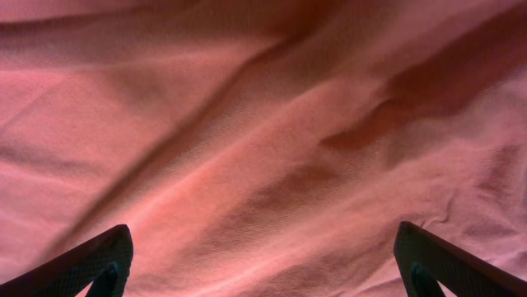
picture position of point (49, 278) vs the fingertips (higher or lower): Lower
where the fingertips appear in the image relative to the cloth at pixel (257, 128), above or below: Below
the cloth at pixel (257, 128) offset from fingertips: Left 0.2 centimetres, up 2.7 centimetres, forward 4.7 centimetres
